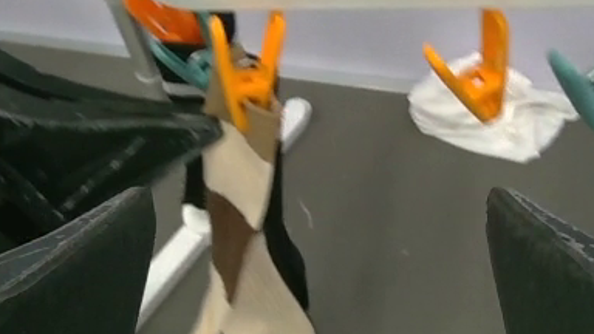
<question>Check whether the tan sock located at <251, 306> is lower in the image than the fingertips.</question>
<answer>Yes</answer>
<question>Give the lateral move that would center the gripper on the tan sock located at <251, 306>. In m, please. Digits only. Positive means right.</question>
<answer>-0.049</answer>
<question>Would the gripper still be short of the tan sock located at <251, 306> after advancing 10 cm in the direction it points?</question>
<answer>No</answer>
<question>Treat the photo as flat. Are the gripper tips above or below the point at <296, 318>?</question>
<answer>Above</answer>
